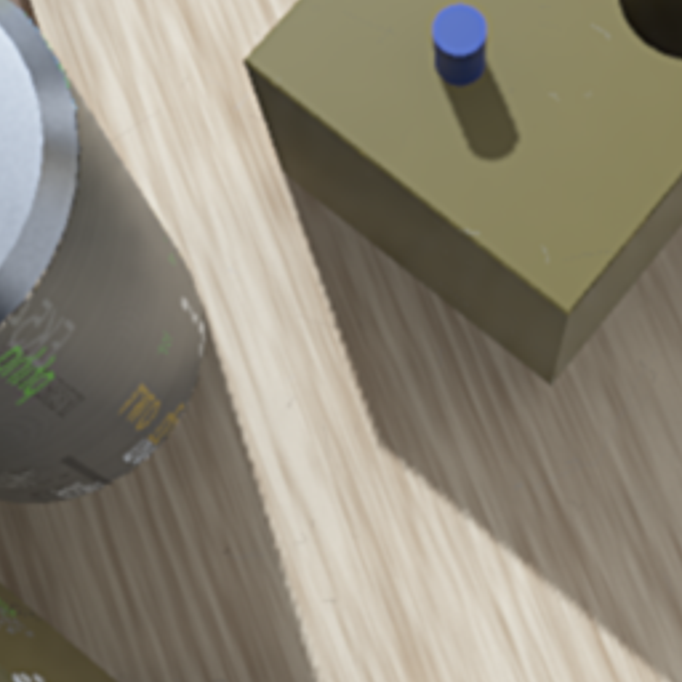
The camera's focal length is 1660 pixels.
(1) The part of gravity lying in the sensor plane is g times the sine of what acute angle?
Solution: 13°
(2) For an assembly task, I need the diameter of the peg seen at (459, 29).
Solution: 9 mm
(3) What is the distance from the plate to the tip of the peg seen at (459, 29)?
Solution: 15 mm
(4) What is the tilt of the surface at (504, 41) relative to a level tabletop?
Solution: 0°
